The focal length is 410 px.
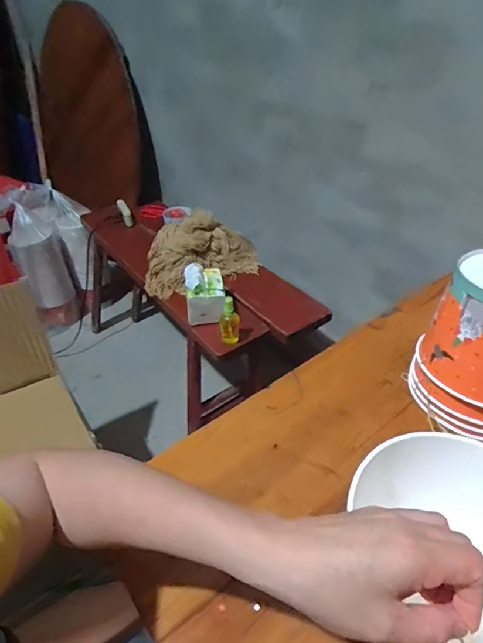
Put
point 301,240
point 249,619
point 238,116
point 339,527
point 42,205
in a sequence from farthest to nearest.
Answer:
point 42,205
point 238,116
point 301,240
point 249,619
point 339,527

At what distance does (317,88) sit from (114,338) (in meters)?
1.211

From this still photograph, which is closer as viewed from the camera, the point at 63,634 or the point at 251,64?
the point at 63,634

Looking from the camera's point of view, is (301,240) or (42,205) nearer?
(301,240)

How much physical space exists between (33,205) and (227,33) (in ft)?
3.333

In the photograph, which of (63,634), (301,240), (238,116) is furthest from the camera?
(238,116)

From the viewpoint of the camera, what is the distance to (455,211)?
0.931 m

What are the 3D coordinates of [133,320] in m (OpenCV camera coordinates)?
(-0.482, -0.007, 1.821)

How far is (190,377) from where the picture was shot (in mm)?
1128

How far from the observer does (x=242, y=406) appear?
56.0 centimetres

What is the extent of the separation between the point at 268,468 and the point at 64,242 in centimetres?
146.8

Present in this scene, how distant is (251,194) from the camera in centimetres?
154.0

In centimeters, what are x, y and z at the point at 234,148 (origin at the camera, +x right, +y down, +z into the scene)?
(-2.5, -64.5, 151.3)

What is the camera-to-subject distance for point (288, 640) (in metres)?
0.357

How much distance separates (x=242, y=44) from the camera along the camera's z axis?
1209mm

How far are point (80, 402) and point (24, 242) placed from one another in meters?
0.673

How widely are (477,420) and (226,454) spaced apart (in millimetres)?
315

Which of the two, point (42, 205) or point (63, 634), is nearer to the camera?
point (63, 634)

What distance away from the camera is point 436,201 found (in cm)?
94.6

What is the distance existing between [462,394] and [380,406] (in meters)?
0.108

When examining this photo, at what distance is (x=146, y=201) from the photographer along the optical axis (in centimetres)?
186.7

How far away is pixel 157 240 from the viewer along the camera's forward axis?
117.6 cm

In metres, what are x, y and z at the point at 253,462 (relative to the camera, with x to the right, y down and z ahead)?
(0.015, 0.176, 0.505)
